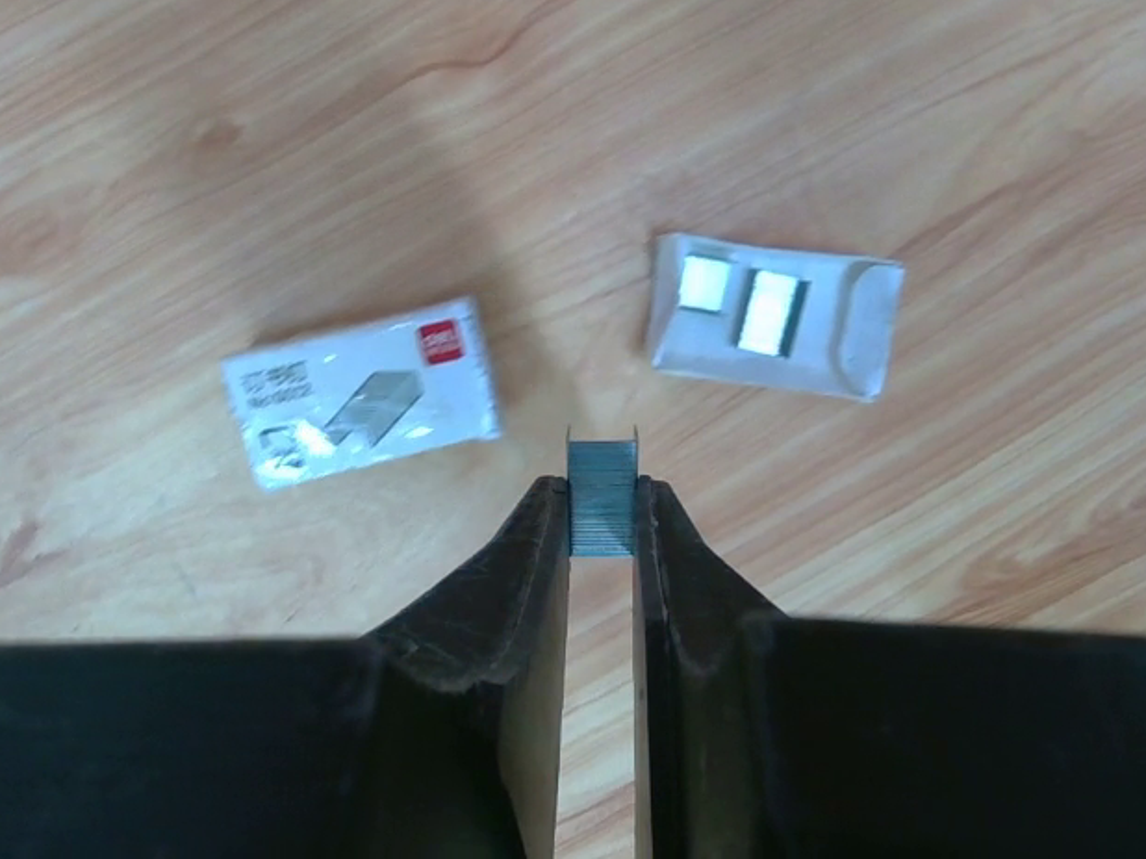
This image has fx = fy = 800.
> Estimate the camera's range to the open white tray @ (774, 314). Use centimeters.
Approximately 17.3cm.
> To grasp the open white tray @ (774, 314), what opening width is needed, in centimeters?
Approximately 3.0cm.
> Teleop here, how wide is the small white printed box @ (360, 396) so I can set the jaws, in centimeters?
Approximately 2.9cm.
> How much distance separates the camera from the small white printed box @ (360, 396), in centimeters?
Approximately 16.8cm.
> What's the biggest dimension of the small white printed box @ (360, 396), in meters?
Approximately 0.054m.
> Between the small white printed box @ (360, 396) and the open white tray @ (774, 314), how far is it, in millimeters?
Approximately 90mm.
